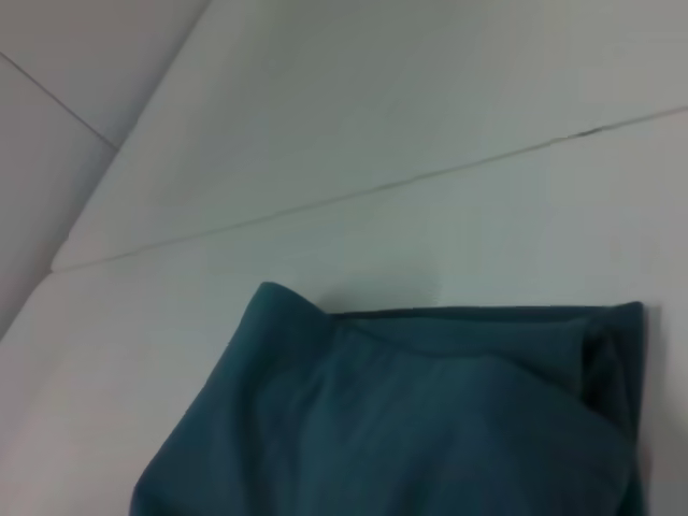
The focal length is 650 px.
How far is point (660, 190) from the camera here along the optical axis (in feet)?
1.034

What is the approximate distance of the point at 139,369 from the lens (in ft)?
1.764

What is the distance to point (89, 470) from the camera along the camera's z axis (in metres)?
0.498

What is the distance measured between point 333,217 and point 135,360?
0.216 meters

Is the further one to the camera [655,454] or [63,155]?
[63,155]

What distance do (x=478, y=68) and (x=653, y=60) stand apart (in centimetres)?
13.2

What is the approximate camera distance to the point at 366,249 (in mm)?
434

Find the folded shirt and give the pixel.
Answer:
(430, 420)

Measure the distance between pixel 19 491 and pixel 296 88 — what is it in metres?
0.444

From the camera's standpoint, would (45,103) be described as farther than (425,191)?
Yes

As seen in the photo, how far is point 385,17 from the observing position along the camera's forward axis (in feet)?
2.049

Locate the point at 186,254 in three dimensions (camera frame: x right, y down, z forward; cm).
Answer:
(-15.2, -0.6, 60.7)

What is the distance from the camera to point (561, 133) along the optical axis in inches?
14.98

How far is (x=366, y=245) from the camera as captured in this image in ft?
1.432

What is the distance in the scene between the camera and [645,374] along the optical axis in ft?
0.876

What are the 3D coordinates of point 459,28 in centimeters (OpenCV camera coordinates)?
(8.7, -18.5, 52.5)

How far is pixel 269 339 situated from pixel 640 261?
0.628ft
